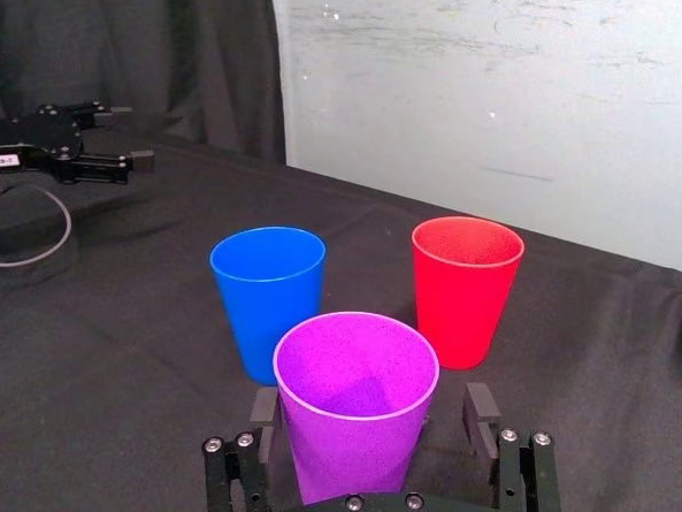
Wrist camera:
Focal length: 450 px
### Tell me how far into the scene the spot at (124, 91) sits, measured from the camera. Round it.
82 cm.

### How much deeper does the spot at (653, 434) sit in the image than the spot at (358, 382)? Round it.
3 cm.

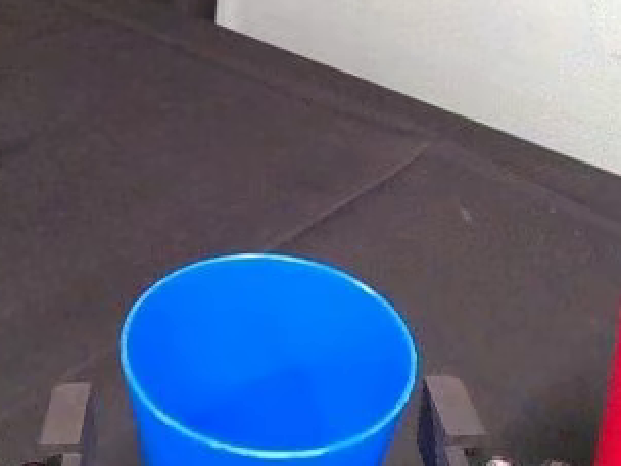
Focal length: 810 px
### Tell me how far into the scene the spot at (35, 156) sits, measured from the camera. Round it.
39 cm.

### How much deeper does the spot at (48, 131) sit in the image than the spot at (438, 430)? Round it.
24 cm.

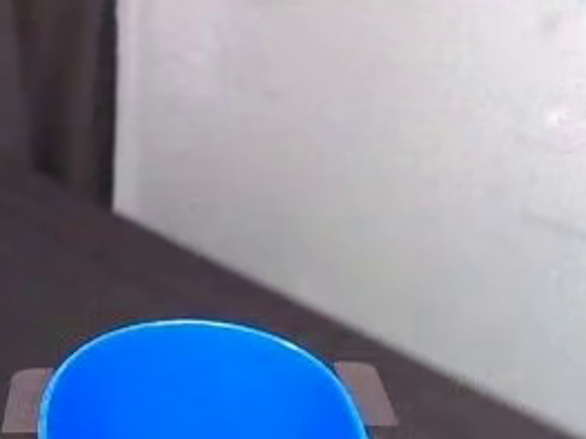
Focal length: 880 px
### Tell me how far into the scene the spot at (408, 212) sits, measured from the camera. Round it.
80 cm.

